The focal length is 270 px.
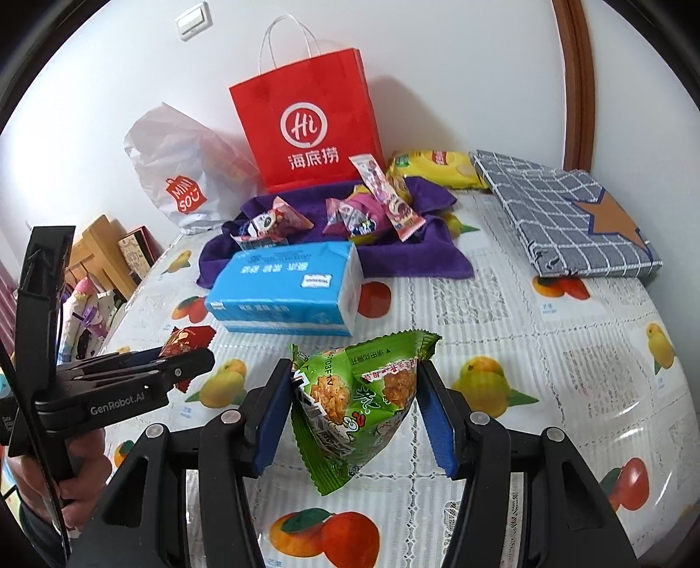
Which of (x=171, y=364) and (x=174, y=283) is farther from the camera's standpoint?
(x=174, y=283)

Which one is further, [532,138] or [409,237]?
[532,138]

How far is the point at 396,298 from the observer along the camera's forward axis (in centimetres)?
28.3

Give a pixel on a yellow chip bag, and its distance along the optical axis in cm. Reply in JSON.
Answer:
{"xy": [433, 168], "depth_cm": 42.5}

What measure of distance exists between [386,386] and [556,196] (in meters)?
0.467

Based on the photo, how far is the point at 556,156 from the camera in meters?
0.435

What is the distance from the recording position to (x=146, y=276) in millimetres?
458

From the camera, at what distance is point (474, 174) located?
0.410m

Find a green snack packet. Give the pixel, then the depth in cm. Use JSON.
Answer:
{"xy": [356, 393], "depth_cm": 9.0}

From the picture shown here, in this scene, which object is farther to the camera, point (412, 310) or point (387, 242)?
point (387, 242)

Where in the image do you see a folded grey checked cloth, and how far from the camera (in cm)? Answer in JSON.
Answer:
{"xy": [564, 214], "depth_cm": 30.4}

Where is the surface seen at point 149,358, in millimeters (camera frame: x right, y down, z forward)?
(-164, 49, 165)

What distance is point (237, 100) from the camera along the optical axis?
341 millimetres

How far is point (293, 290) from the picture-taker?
23.7 cm

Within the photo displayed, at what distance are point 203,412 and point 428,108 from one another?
615mm

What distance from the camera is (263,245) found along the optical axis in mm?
322

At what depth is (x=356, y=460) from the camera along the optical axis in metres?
0.097

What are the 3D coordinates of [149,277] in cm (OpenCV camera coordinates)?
(-43.9, -4.3, 45.2)

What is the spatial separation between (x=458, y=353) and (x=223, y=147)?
545 mm

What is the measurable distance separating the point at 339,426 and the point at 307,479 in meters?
0.131
